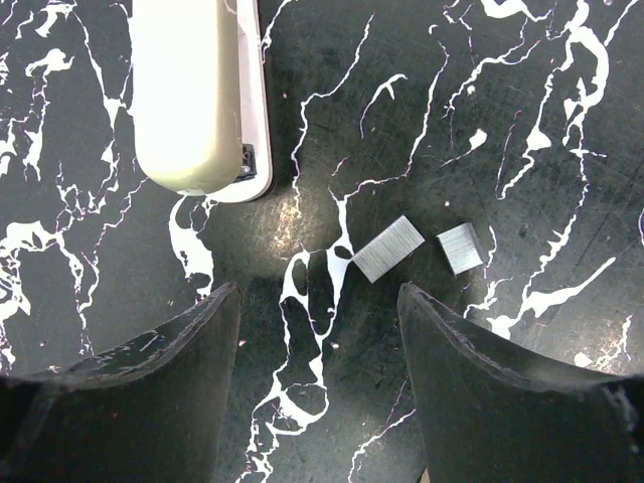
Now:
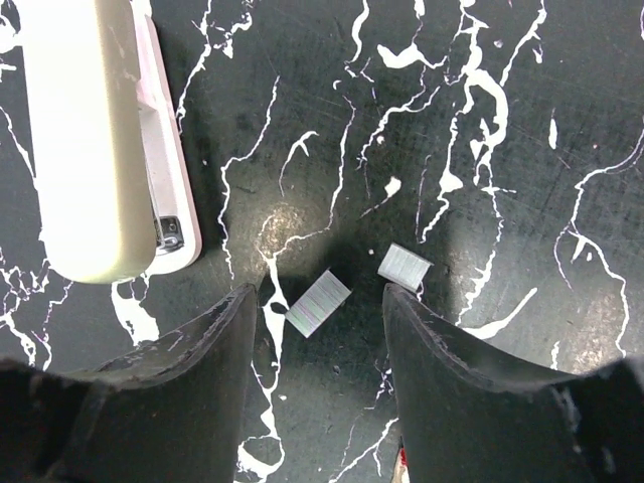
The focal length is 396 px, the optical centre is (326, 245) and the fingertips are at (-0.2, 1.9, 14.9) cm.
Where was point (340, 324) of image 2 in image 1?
[405, 275]
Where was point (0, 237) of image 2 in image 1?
[63, 154]
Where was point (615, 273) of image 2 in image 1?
out of view
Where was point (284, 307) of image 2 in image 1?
[348, 252]
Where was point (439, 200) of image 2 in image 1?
[524, 158]
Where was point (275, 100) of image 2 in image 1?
[366, 38]
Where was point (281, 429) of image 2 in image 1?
[328, 378]
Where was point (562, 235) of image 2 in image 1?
out of view
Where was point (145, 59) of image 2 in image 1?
out of view
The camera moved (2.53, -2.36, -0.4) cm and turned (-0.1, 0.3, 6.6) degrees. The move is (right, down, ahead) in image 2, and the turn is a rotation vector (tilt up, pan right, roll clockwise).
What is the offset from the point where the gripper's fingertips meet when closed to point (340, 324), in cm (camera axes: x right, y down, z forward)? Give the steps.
Same point in image 1: (405, 275)
Lens distortion: small
Without the rotation = (405, 275) rotated by (0.1, -0.3, -6.6) degrees = (406, 265)
Disparity in x = 406 - 340 = 66 px
Pixels from centre = 406 - 326 = 80 px
Depth = (focal length * move right - pixels from centre * move ahead) / disparity = (396 * 2.53 - 80 * (-0.4)) / 66 = (1001.88 - (-32)) / 66 = 1033.88 / 66 = 15.7 cm
Right of the camera = (x - centre x) * depth / focal length = (340 - 326) * 15.7 / 396 = 0.6 cm
Down from the camera = (y - centre y) * depth / focal length = (324 - 245) * 15.7 / 396 = 3.1 cm
Offset = (right, down, depth) - fingertips = (0.6, 3.1, 15.7) - (-0.2, 1.9, 14.9) = (0.8, 1.2, 0.8) cm
Would the fingertips close on that exact spot? maybe
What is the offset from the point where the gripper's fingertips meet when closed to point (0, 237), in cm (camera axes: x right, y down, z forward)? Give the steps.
Same point in image 1: (63, 154)
Lens distortion: small
Without the rotation = (63, 154) rotated by (0.1, -0.3, -6.6) degrees = (51, 184)
Disparity in y = 184 - 237 = -53 px
Pixels from centre = 184 - 245 = -61 px
Depth = (focal length * move down - pixels from centre * move ahead) / disparity = (396 * (-2.36) - (-61) * (-0.4)) / (-53) = (-934.56 - 24.4) / (-53) = -958.96 / (-53) = 18.1 cm
Right of the camera ≈ -15.1 cm
Down from the camera ≈ -0.4 cm
Offset = (right, down, depth) - fingertips = (-15.1, -0.4, 18.1) - (-0.2, 1.9, 14.9) = (-14.9, -2.3, 3.2) cm
Would the fingertips close on that exact spot? no
